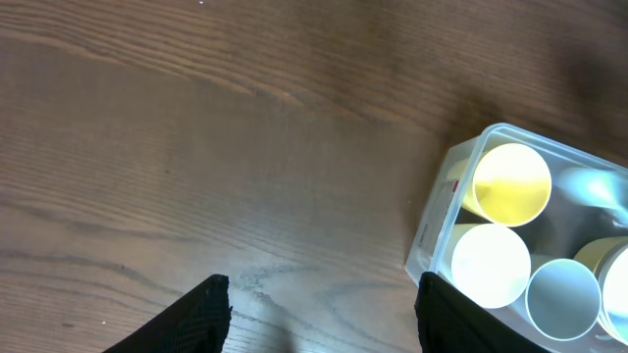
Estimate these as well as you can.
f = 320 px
Prompt: what is distance of point (79, 200) to the camera
Response: ~36.8 centimetres

Prompt: What's the distance from my viewpoint to point (234, 270)?
Response: ~37.4 centimetres

Prompt: What is the depth value of point (593, 149)?
Response: ~39.3 centimetres

